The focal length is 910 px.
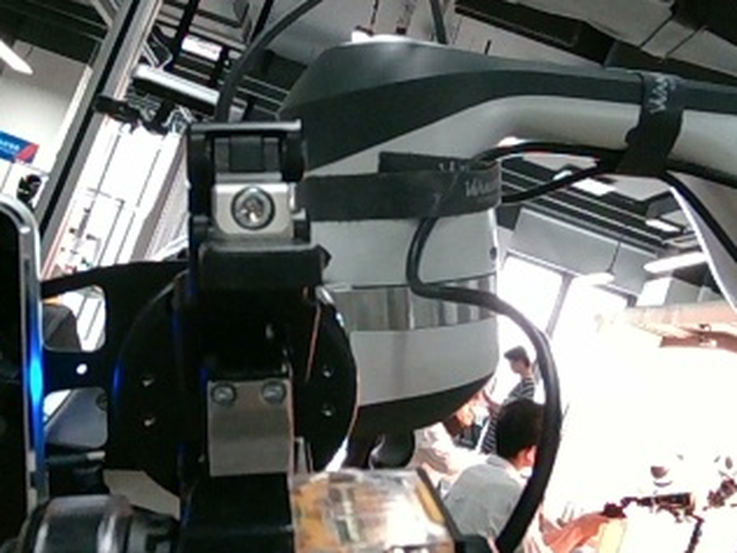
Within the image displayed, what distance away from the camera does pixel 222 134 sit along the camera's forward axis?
171 mm

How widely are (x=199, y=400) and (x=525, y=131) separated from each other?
27.6 centimetres

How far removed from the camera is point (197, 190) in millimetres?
169

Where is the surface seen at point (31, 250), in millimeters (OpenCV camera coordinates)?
(-74, -6, 194)

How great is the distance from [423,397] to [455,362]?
0.020m

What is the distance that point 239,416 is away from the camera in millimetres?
166

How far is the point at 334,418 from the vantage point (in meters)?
0.215

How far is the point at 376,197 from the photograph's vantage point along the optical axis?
380 mm

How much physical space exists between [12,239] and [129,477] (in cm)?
6.9

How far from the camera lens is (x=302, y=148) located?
17.1 cm

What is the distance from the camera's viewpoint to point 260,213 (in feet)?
0.556

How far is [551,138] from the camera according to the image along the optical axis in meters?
0.418

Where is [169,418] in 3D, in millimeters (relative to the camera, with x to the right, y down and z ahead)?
(-48, 34, 216)

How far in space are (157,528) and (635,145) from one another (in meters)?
0.337

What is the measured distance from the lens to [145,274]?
22.2 cm

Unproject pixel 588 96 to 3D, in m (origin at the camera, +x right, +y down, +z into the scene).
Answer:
(0.099, -0.081, 0.411)

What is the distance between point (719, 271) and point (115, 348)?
1.138ft
